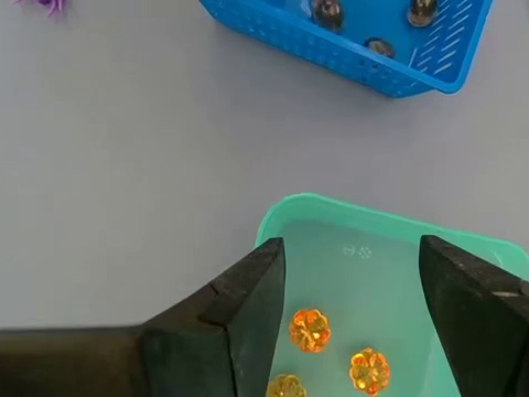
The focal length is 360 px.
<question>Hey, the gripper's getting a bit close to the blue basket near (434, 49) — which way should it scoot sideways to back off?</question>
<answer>left</answer>
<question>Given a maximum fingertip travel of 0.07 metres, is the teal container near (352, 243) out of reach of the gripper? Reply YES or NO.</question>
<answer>YES</answer>
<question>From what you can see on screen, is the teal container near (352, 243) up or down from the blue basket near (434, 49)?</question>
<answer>down</answer>
